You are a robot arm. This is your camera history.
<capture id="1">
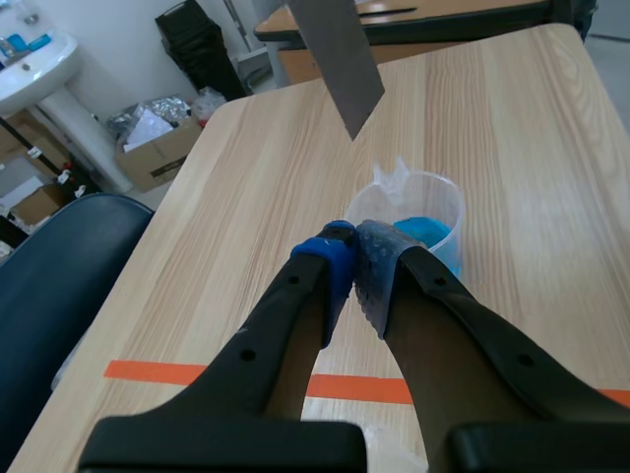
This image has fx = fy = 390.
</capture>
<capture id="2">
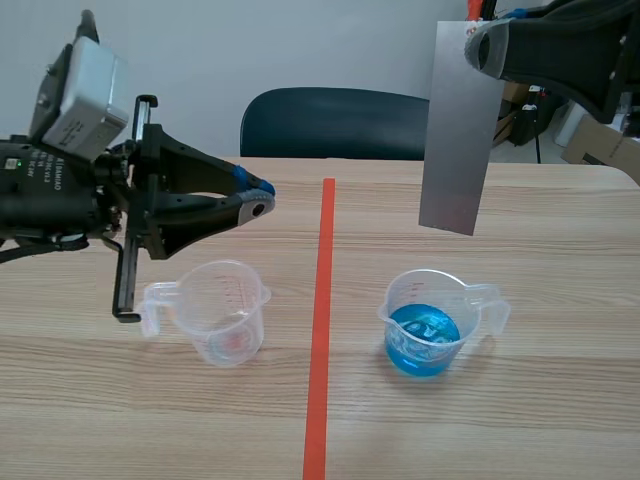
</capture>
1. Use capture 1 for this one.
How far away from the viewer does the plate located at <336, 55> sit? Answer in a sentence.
It's 19.6 cm away.
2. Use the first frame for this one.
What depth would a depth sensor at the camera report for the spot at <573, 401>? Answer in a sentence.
That's 5.3 cm.
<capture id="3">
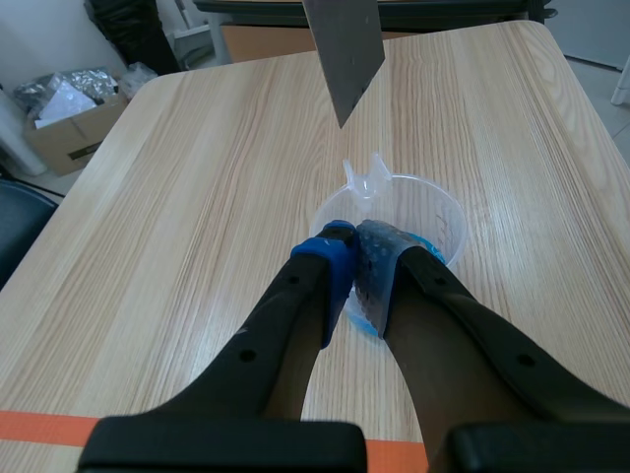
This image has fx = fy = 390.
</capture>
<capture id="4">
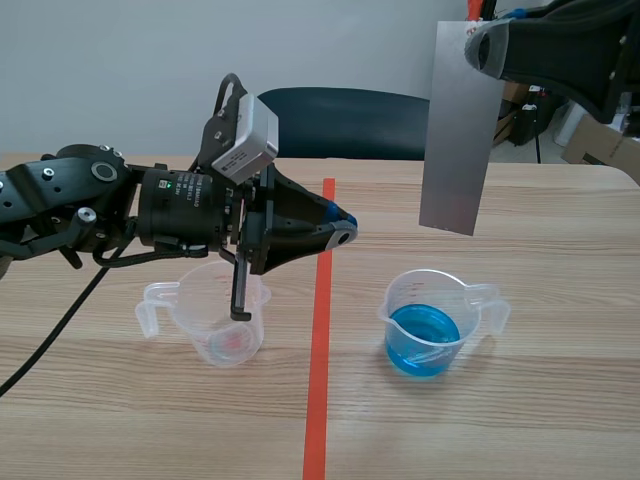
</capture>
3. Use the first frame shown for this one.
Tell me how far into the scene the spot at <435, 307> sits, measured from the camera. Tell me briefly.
Approximately 7.6 cm.
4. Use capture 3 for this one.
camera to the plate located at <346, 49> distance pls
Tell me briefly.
About 14.0 cm from the camera.
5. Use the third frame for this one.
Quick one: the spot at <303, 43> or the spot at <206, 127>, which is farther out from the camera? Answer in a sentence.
That would be the spot at <303, 43>.
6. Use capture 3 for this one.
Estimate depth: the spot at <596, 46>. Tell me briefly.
Approximately 162.0 cm.
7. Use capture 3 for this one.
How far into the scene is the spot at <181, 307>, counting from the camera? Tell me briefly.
Around 33.5 cm.
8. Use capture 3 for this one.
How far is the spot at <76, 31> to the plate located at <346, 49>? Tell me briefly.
Looks like 242.3 cm.
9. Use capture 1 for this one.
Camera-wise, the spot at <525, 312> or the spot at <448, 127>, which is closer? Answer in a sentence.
The spot at <525, 312> is closer to the camera.
